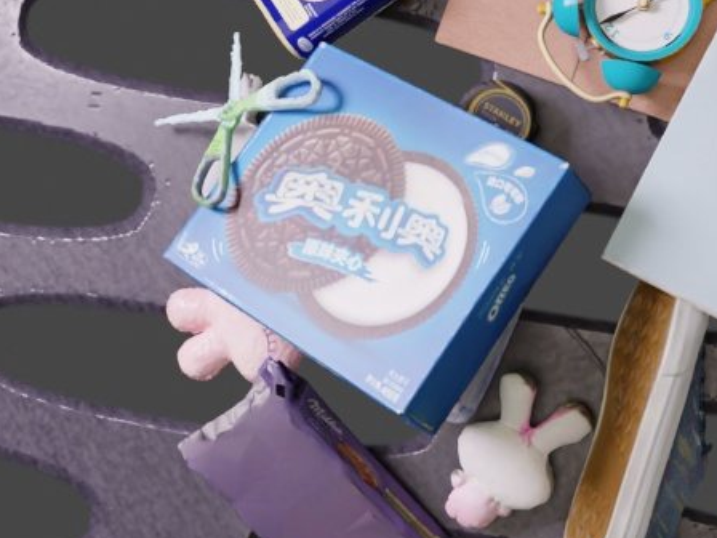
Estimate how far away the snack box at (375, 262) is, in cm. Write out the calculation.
Edges: (203, 165), (503, 343)
Physical span ~ 23.9 cm
Span in pixels = sqrt((503 - 203)**2 + (343 - 165)**2) = 349 px
Focal length ~ 1470 px
Distance from the camera = focal length * physical span / span in pixels = 1470 * 23.9 / 349 = 100.7 cm
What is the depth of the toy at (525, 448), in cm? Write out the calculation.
Edges: (533, 380), (447, 515)
Physical span ~ 11.4 cm
Span in pixels = sqrt((533 - 447)**2 + (515 - 380)**2) = 160 px
Distance from the camera = focal length * physical span / span in pixels = 1470 * 11.4 / 160 = 104.7 cm
